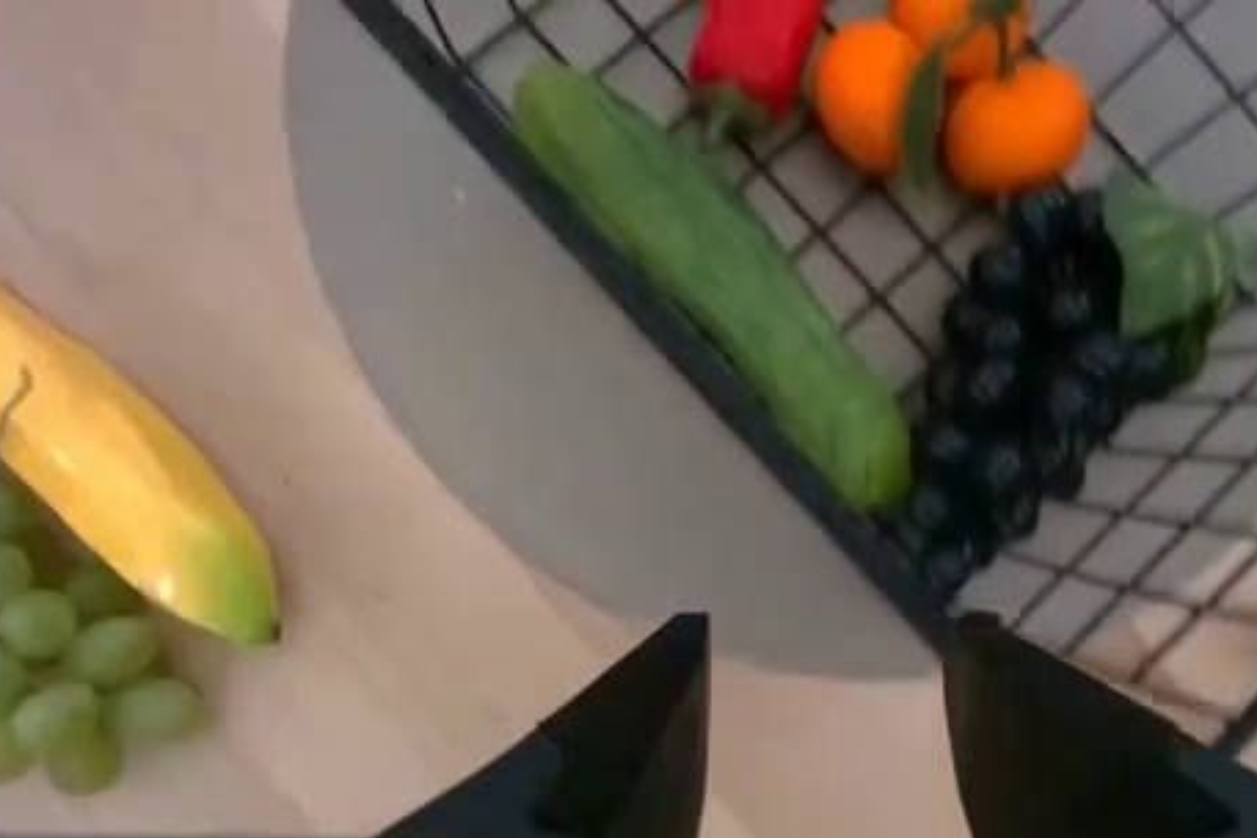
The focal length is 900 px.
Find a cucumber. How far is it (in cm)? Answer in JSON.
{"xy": [649, 188], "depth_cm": 24.8}
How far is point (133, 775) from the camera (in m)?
0.26
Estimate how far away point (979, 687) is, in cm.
9.2
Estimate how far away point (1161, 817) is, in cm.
6.1
